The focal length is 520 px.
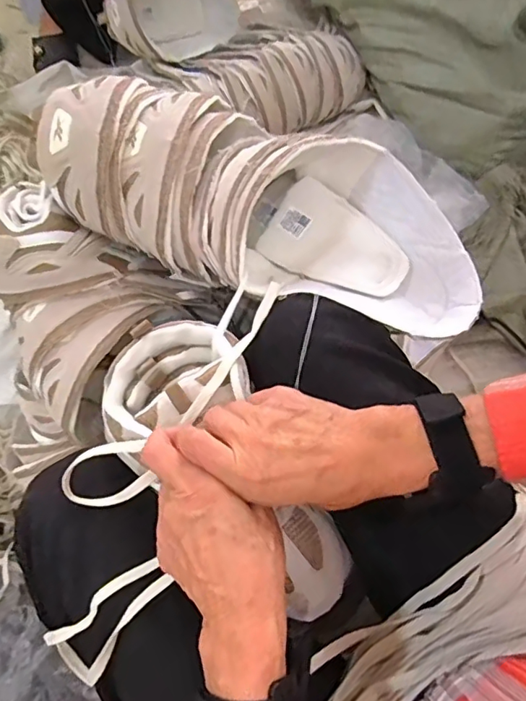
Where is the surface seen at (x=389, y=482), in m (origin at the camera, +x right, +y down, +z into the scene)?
(0.072, 0.076, 0.299)

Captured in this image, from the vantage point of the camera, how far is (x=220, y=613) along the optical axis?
285 millimetres

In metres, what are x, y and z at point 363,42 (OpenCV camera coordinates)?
(0.165, -0.507, 0.861)

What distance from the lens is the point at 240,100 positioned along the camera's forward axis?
0.859m

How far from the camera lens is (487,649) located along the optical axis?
325 millimetres

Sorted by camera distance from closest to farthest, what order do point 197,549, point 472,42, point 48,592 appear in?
point 197,549 < point 48,592 < point 472,42

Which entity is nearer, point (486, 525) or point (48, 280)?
point (486, 525)

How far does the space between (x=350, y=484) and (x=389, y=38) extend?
79.0 cm

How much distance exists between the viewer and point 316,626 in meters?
0.409

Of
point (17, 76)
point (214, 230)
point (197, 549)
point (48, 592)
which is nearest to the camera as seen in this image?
point (197, 549)

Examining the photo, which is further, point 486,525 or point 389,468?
point 486,525

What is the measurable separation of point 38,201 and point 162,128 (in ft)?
0.467

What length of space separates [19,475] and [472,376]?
2.103 feet

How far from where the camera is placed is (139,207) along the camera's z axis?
465 millimetres

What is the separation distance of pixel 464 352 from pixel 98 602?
0.658 meters

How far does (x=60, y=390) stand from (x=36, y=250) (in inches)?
5.01

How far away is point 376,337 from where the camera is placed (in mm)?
401

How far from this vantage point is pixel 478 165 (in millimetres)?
864

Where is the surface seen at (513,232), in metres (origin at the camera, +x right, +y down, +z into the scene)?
(0.391, -0.185, 0.816)

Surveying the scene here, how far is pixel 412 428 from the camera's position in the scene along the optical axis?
298mm

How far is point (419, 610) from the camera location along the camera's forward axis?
0.367 meters

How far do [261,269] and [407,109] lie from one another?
56.9 cm

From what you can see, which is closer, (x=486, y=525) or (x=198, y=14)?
(x=486, y=525)
